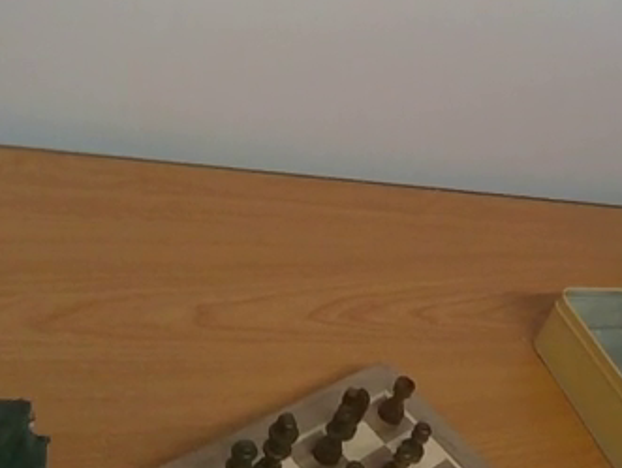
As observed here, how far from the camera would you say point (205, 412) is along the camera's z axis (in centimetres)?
48.8

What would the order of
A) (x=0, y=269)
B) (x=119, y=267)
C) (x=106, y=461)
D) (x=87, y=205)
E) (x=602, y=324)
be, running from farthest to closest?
1. (x=602, y=324)
2. (x=87, y=205)
3. (x=119, y=267)
4. (x=0, y=269)
5. (x=106, y=461)

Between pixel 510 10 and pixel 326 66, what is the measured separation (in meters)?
0.198

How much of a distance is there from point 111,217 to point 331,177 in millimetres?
266

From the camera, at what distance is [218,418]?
48.7 cm

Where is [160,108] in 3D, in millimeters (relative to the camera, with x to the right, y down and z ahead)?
(-137, -116, 682)

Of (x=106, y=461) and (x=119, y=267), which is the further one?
(x=119, y=267)

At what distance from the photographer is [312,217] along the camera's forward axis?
699mm

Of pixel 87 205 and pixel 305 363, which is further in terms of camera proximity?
pixel 87 205

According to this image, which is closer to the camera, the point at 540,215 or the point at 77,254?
the point at 77,254

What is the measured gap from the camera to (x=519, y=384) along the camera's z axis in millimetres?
599

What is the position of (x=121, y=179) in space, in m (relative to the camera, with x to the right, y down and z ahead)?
(-0.164, -0.048, 0.654)

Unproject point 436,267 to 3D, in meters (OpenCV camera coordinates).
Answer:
(0.120, 0.032, 0.696)

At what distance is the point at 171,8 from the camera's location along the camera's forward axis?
2.049 ft

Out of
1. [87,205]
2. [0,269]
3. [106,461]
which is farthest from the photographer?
[87,205]

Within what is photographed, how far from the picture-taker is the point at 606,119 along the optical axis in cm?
85.3

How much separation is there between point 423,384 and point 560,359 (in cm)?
13.3

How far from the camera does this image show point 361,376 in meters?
0.521

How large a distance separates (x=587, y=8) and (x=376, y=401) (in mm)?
490

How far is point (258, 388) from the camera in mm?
516

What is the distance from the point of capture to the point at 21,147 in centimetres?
65.3

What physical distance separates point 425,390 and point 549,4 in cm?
42.1

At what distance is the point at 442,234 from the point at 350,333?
204mm
